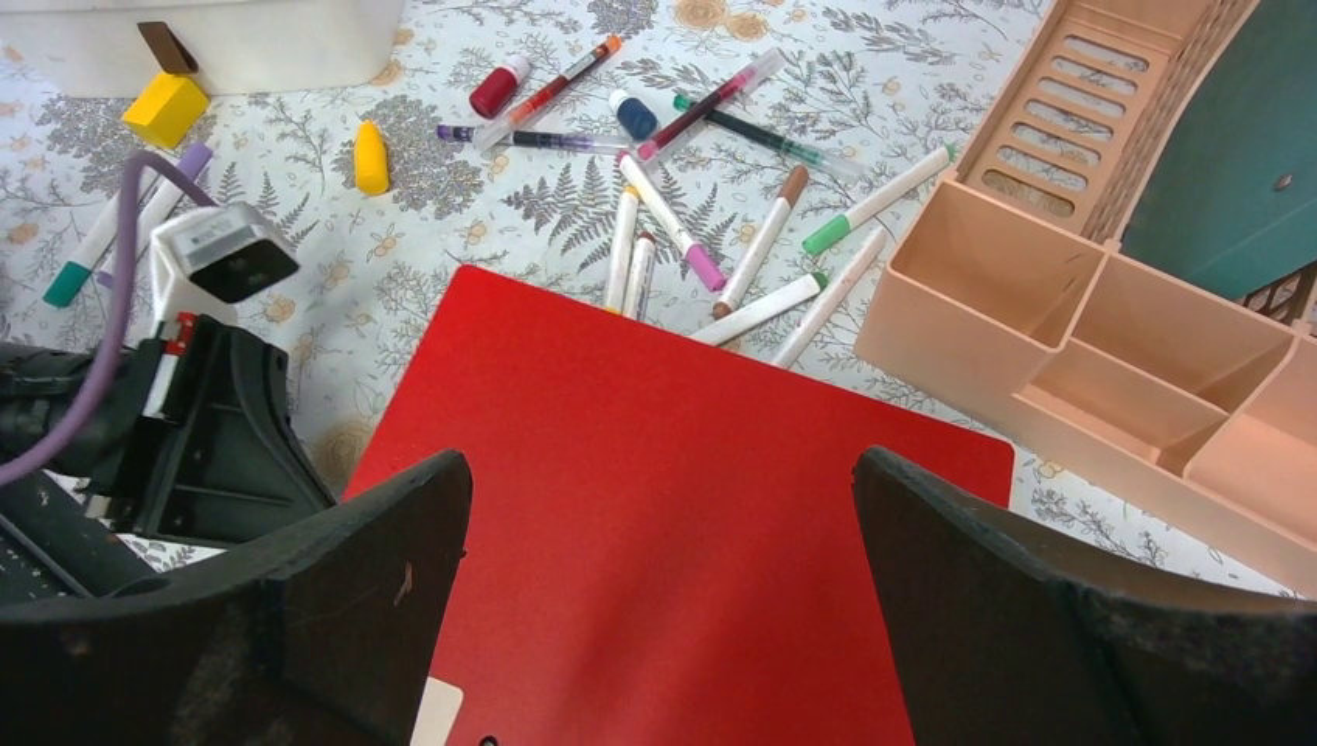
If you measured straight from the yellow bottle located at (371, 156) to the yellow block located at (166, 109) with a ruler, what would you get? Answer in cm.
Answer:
16.9cm
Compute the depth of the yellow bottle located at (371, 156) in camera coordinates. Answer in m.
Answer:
0.460m
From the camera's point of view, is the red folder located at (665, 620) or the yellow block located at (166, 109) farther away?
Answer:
The yellow block
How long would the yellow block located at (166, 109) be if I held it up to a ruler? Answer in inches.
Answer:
2.2in
